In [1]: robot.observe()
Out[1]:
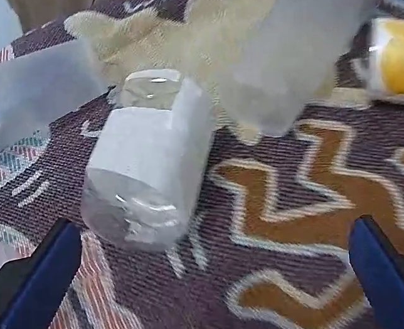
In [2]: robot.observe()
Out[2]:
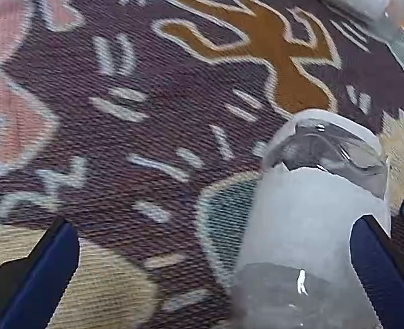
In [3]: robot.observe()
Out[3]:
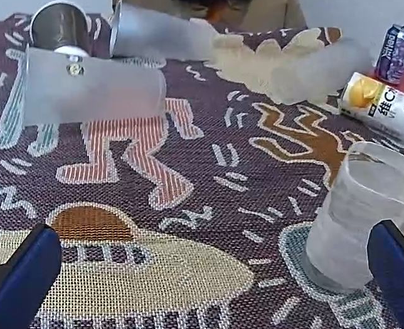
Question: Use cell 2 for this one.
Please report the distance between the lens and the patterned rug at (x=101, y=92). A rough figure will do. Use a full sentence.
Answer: Measured from the camera, the patterned rug at (x=101, y=92) is 22 cm away.

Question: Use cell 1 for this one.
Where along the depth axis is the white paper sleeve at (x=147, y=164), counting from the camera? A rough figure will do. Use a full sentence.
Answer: The white paper sleeve at (x=147, y=164) sits 20 cm from the camera.

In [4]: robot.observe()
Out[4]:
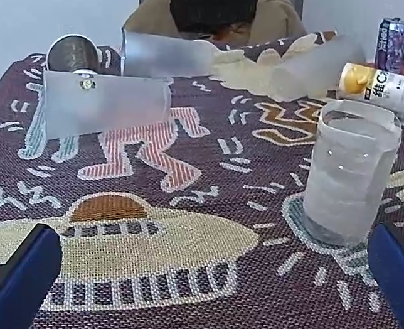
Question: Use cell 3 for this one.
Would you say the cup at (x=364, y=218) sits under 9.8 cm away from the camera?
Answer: no

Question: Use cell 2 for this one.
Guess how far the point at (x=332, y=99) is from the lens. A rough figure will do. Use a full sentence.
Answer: From the lens, the point at (x=332, y=99) is about 28 cm away.

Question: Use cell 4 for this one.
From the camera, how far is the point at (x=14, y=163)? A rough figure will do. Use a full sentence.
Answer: The distance from the camera to the point at (x=14, y=163) is 39 cm.

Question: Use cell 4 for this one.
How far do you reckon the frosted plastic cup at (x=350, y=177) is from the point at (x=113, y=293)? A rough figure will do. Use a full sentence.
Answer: The distance of the frosted plastic cup at (x=350, y=177) from the point at (x=113, y=293) is about 18 cm.

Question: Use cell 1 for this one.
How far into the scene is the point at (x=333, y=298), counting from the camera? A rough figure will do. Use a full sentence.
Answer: The distance from the camera to the point at (x=333, y=298) is 20 cm.

